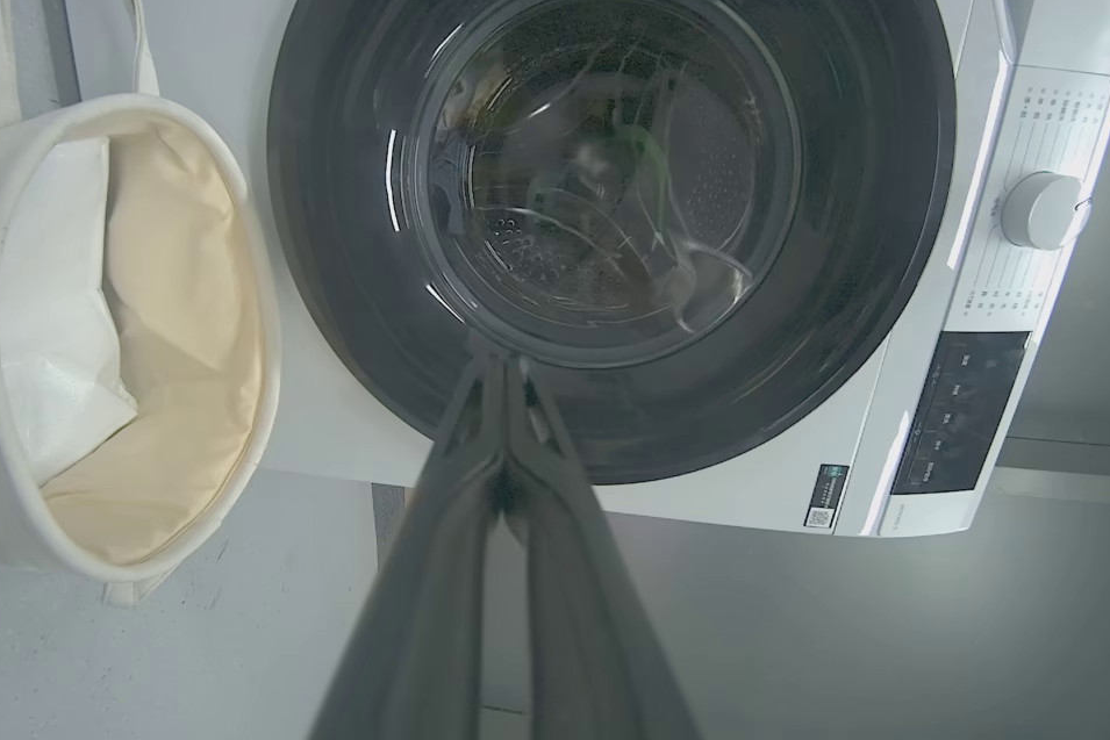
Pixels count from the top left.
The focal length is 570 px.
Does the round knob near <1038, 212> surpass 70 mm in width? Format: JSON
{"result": false}
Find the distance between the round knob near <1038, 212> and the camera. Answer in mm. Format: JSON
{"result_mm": 395}
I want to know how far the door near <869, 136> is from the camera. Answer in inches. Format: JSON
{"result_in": 15.4}
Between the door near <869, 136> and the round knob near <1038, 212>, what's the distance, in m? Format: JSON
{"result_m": 0.139}
